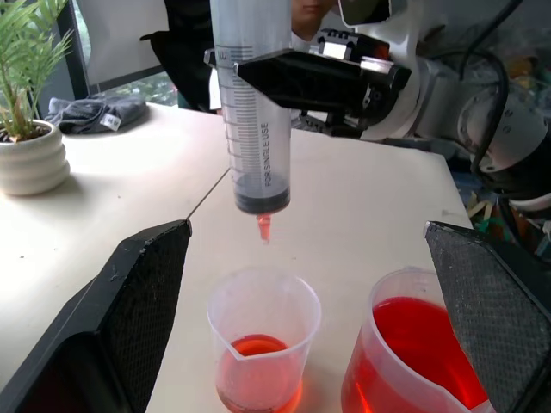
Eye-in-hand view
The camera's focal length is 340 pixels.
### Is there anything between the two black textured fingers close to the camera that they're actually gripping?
No, those two fingers are open and don't appear to be gripping anything.

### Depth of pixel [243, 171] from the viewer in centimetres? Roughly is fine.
22

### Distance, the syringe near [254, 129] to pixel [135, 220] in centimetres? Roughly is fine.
31

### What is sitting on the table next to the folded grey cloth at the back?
A green plant in a white ribbed pot is next to the grey cloth.

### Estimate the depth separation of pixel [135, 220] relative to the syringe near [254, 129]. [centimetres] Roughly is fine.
25

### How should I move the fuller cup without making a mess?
Keep it upright, grip it gently so the soft plastic doesn't squash, and move it slowly.

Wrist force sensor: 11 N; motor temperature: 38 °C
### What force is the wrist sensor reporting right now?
11 N

